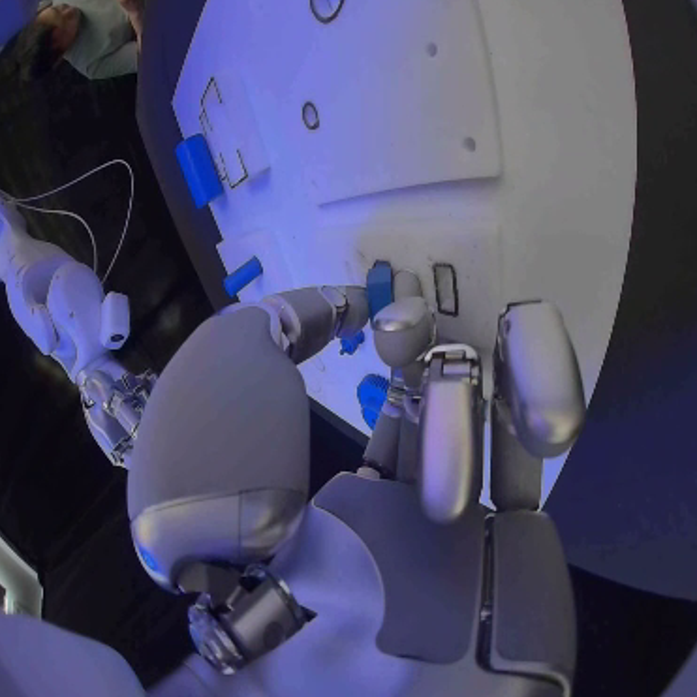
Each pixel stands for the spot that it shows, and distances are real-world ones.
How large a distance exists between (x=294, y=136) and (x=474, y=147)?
0.340ft

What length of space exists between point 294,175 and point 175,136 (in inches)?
9.81

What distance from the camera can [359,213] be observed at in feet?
0.443

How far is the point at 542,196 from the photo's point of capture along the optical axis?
74mm

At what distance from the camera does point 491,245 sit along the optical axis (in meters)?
0.094

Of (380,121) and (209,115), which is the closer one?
(380,121)

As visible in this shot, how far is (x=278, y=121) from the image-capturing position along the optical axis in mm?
136

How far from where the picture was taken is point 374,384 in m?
0.209

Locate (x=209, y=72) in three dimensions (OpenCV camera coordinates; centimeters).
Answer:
(-11.8, -18.4, 14.7)

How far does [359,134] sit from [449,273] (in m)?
0.068

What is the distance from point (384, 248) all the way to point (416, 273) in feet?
0.068

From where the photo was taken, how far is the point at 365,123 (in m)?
0.099

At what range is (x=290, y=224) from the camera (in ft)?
0.600

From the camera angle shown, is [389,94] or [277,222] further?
[277,222]

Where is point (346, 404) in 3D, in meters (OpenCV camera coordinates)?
(-0.002, 0.051, 0.290)

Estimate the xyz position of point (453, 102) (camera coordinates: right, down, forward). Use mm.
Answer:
(39, -72, 73)

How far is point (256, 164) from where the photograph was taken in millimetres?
158

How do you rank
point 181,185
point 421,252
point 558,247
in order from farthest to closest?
point 181,185 → point 421,252 → point 558,247

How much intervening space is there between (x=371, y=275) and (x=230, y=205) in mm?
185

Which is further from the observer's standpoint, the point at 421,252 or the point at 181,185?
the point at 181,185

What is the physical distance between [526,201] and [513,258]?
0.069 ft

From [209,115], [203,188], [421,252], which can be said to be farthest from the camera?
[203,188]

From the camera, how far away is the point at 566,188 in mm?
66
